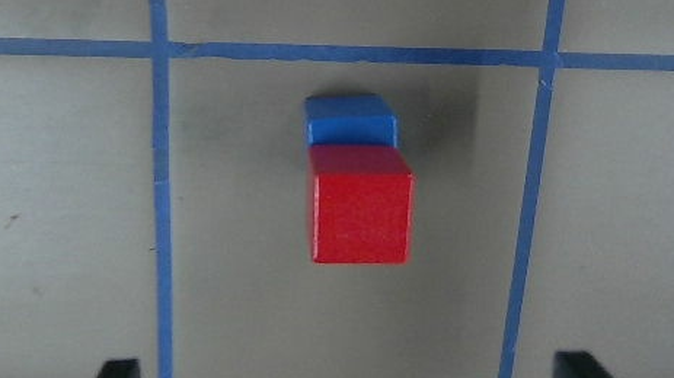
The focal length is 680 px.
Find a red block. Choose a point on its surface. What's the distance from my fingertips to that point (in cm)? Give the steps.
Where the fingertips would meet: at (342, 370), depth ≈ 16.0 cm
Red block: at (358, 183), depth ≈ 32.9 cm
Ahead = object depth - fingertip depth = 32.9 - 16.0 = 16.9 cm
Right of the fingertips ≈ 2.0 cm
Down from the fingertips ≈ -3.0 cm
Distance = sqrt(ahead^2 + right^2 + down^2) = sqrt(16.9^2 + 2.0^2 + (-3.0)^2) = 17.3 cm
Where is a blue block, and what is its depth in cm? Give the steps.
Pixel: (353, 119)
Edges: (306, 121), (396, 121)
Apparent size = 396 - 306 = 90 px
Real size ≈ 4.9 cm
Depth = focal length * real size / apparent size = 680 * 4.9 / 90 = 37.0 cm
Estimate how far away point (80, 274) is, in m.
0.437
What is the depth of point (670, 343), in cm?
47.1
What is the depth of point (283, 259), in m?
0.441
